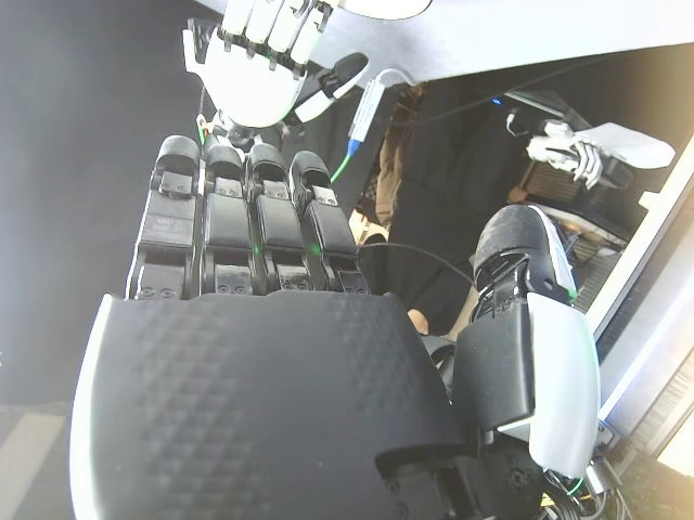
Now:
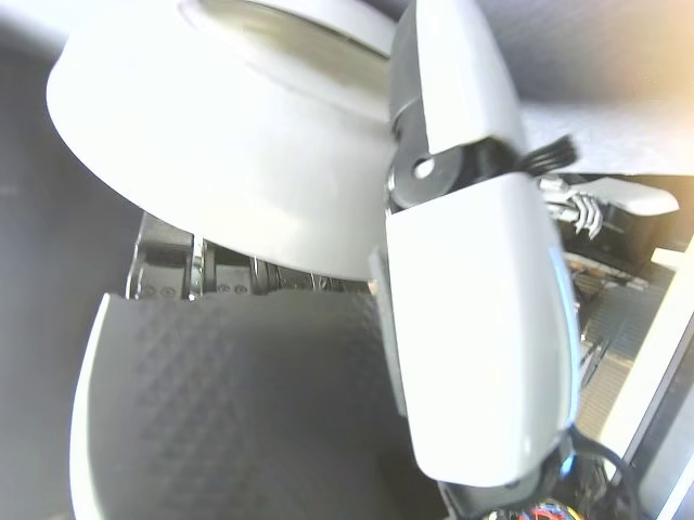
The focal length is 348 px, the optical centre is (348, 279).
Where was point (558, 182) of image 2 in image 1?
[564, 127]
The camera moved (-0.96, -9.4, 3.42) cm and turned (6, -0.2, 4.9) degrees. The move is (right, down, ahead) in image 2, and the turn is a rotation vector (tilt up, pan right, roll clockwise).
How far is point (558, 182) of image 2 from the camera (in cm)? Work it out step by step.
In image 1: (564, 127)
Lens distortion: too large to triangulate
Depth ~ 82.2 cm
